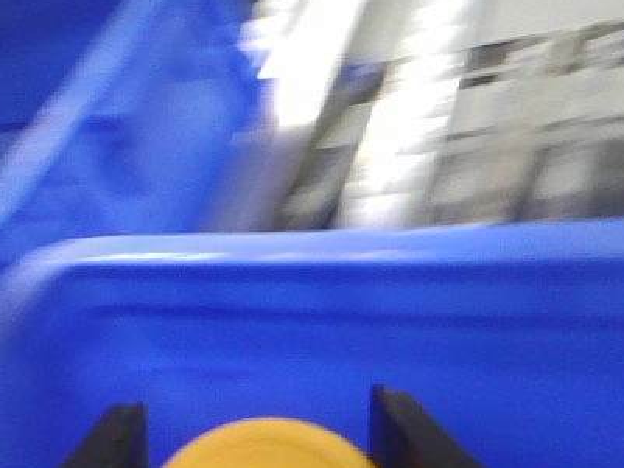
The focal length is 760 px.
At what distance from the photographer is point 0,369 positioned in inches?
12.02

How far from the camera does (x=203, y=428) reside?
39.8 centimetres

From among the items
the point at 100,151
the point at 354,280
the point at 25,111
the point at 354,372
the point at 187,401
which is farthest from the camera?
the point at 25,111

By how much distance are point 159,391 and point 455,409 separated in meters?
0.15

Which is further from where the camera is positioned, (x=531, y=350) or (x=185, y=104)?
(x=185, y=104)

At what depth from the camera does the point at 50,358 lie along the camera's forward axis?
331mm

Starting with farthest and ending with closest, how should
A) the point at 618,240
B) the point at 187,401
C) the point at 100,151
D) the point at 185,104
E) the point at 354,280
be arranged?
the point at 185,104, the point at 100,151, the point at 187,401, the point at 354,280, the point at 618,240

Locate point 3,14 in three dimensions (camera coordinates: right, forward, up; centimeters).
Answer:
(-27.4, 66.7, 19.5)

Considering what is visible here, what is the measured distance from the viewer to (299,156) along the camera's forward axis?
1.922 ft

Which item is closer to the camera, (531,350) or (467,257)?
(467,257)

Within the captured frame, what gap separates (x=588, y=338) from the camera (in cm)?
26.3

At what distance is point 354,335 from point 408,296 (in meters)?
0.04

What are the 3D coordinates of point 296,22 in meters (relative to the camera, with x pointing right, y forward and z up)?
(-0.016, 0.776, 0.212)

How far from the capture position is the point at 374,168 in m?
0.56

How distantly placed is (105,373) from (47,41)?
0.42 metres

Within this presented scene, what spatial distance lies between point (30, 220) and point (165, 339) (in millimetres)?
118

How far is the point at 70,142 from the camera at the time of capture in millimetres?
430

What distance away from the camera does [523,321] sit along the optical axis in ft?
0.87

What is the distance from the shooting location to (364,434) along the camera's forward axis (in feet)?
1.18

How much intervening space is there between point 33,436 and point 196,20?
1.101 feet

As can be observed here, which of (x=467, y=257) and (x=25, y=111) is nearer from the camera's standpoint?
(x=467, y=257)

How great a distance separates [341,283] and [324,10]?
1.600ft

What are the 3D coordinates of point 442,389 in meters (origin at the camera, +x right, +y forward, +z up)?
(0.052, 0.311, -0.062)
